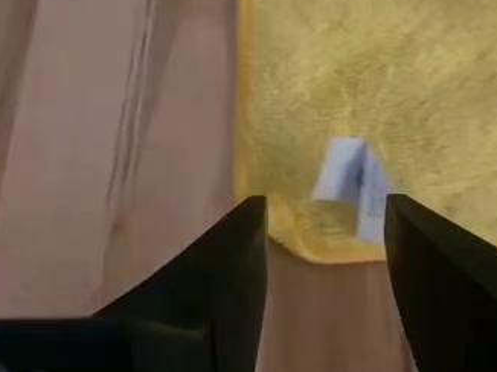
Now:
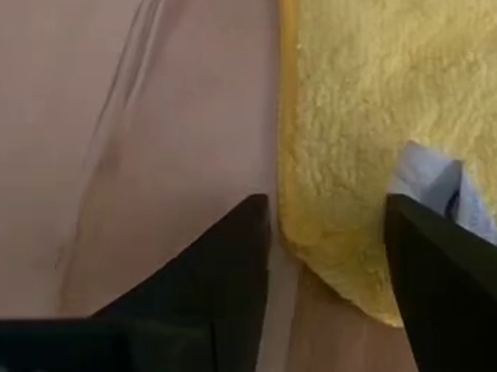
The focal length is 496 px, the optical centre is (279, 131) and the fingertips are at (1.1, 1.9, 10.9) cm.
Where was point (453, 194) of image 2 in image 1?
[361, 166]
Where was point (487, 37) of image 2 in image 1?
[396, 44]
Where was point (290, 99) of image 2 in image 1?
[243, 103]
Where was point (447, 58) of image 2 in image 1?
[363, 63]
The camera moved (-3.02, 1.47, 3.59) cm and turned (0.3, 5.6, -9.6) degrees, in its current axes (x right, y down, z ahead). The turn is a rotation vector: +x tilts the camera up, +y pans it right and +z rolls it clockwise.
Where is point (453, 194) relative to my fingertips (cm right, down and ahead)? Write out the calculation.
Match in image 1: (361, 166)
Lens distortion: small
With the camera's turn undone = (361, 166) rotated by (-0.3, -5.6, 9.6) degrees = (305, 177)
Disparity in x = 305 - 453 = -148 px
Pixels from centre = 305 - 279 = 26 px
Depth = (focal length * move right - pixels from centre * move ahead) / disparity = (496 * (-3.02) - 26 * 3.59) / (-148) = (-1497.92 - 93.34) / (-148) = -1591.26 / (-148) = 10.8 cm
Right of the camera = (x - centre x) * depth / focal length = (453 - 279) * 10.8 / 496 = 3.8 cm
Down from the camera = (y - centre y) * depth / focal length = (194 - 131) * 10.8 / 496 = 1.4 cm
Offset = (right, down, depth) - fingertips = (3.8, 1.4, 10.8) - (1.1, 1.9, 10.9) = (2.7, -0.5, -0.1) cm
Is that point where the fingertips would close? maybe
